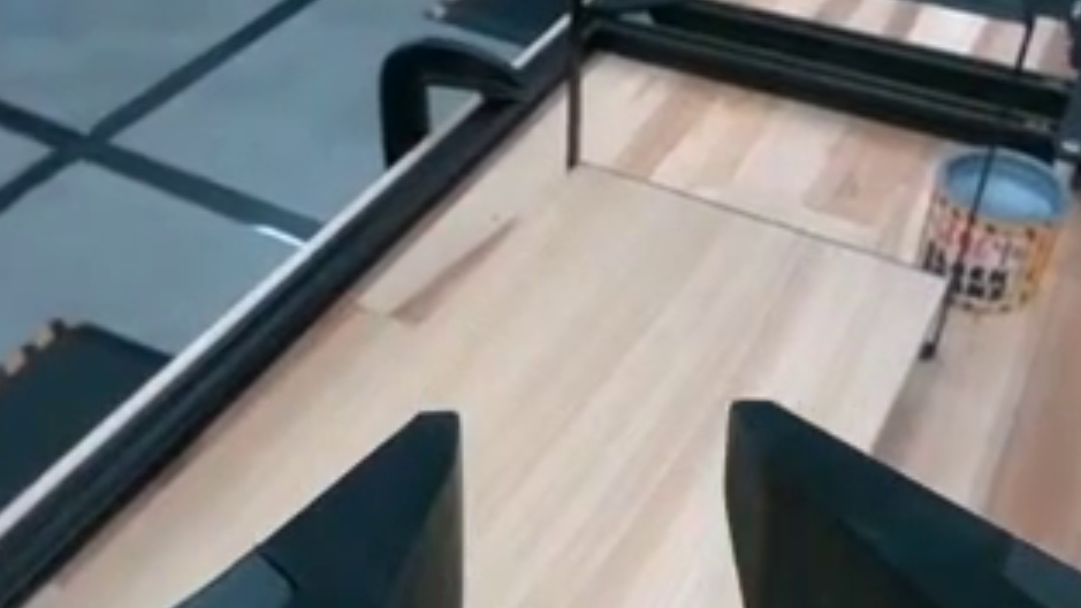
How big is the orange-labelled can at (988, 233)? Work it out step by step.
Actual size ≈ 8.4 cm
Edges: (964, 310), (1013, 155)
Apparent size = √((1013 - 964)² + (310 - 155)²) = 163 px
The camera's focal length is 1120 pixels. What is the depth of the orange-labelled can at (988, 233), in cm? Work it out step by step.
Depth = focal length × actual size / apparent size = 1120 × 8.4 / 163 = 57.7 cm
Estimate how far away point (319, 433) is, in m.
0.516
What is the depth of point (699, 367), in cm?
48.7
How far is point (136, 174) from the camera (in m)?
2.155
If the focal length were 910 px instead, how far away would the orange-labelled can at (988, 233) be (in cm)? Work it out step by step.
Depth = focal length × actual size / apparent size = 910 × 8.4 / 163 = 46.9 cm
